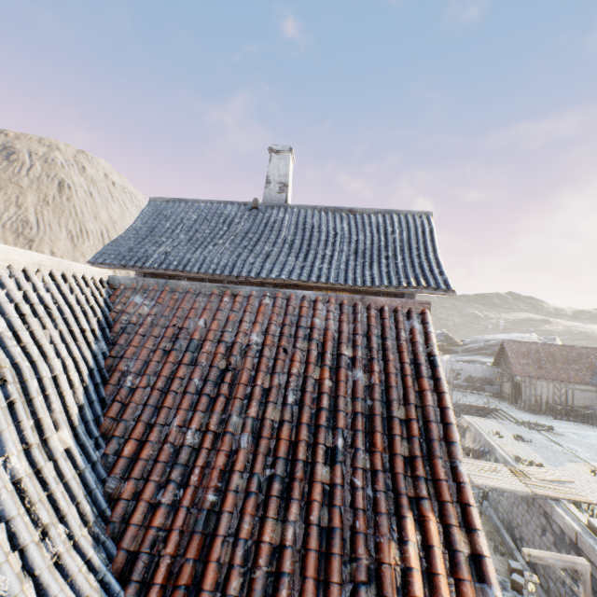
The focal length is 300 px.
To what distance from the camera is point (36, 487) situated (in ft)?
8.45

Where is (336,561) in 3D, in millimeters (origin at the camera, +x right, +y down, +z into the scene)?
(333, 2318, 2635)

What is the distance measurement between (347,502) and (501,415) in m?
28.6

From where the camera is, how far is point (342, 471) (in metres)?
3.20

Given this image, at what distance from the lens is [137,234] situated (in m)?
9.59

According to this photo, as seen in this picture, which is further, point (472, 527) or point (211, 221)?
point (211, 221)

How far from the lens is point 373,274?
8.21m

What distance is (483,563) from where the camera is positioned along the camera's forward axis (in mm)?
2633

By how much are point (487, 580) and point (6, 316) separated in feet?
17.3

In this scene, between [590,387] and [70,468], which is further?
[590,387]

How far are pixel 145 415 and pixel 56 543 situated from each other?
1358 millimetres

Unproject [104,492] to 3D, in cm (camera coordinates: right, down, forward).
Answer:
(-198, 198, 305)

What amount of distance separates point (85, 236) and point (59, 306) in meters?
68.6

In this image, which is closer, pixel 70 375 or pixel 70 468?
pixel 70 468

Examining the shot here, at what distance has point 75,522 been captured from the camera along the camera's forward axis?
260 centimetres

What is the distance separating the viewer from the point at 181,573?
102 inches

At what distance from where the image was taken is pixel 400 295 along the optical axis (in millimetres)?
8117

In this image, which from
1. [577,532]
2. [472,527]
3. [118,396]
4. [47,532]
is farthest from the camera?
[577,532]

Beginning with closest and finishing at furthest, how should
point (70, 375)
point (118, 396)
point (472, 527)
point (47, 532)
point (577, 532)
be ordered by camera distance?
point (47, 532), point (472, 527), point (70, 375), point (118, 396), point (577, 532)

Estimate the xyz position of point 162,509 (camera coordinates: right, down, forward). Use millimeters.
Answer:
(-1334, 2076, 2934)

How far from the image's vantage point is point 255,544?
276 centimetres

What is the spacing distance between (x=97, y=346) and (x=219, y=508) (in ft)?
9.06

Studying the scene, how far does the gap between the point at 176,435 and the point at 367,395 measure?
2.34 m
